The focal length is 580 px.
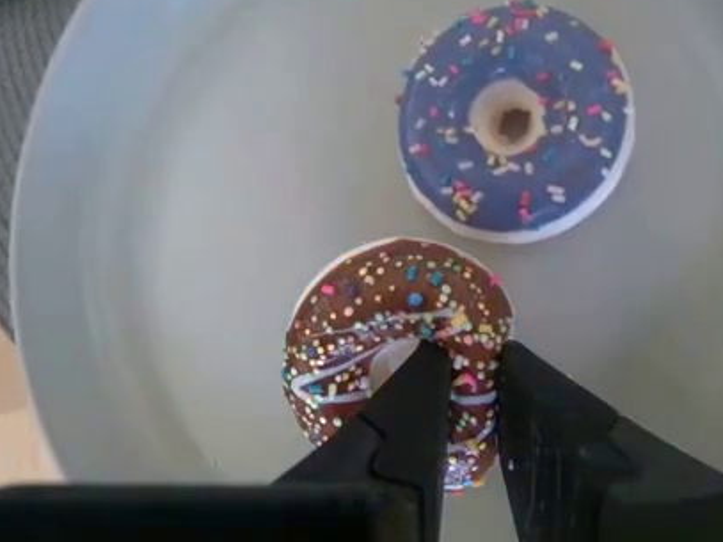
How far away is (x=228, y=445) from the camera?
155 millimetres

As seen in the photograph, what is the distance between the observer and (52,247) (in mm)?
171

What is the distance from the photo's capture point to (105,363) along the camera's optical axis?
0.167 meters

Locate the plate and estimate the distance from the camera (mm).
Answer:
(174, 226), 171 mm

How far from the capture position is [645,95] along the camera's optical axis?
114mm

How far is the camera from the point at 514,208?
0.371ft

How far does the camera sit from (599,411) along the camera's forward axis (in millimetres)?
72

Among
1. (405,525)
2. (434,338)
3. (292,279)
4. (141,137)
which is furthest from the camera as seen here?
(141,137)

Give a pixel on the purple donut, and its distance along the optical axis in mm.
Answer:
[517, 119], 116 mm

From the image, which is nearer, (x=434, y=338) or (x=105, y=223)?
(x=434, y=338)

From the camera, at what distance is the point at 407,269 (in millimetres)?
105

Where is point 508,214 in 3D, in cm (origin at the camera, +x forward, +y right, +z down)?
(11.4, 3.0, -1.1)

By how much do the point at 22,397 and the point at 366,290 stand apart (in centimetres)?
15.2

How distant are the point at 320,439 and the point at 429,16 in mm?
101

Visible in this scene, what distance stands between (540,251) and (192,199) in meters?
0.099

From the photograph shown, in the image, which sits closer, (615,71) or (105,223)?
(615,71)

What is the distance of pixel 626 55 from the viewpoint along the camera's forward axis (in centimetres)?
11.6

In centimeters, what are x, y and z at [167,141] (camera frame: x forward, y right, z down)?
(17.3, -5.5, -3.7)

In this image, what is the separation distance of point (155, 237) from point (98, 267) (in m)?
0.018
